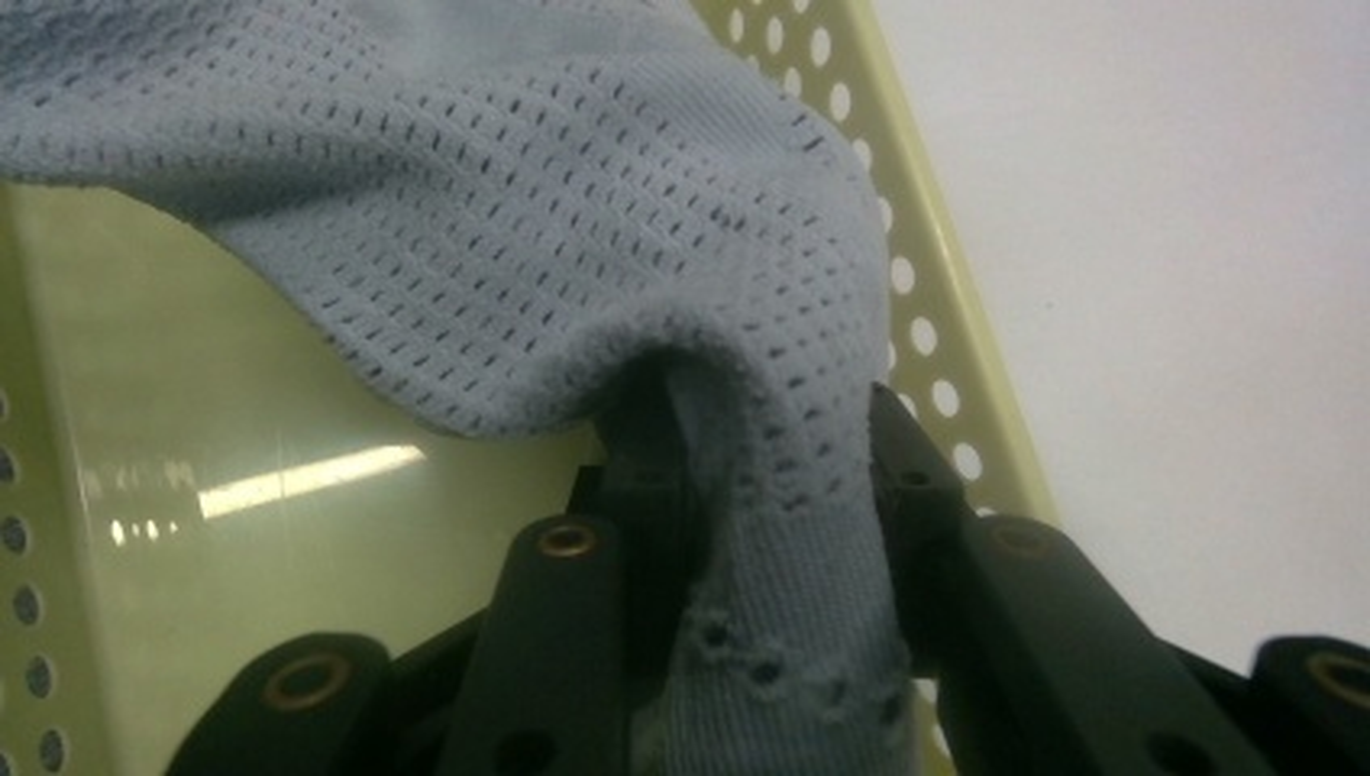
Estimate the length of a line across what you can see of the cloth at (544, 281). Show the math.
Physical size ≈ 6.6 cm
Opposite edges: (423, 418), (741, 62)
Size in the image = √((741 - 423)² + (418 - 62)²) = 477 px
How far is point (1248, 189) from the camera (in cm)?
30.2
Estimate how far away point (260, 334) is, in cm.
18.7
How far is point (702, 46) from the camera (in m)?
0.10
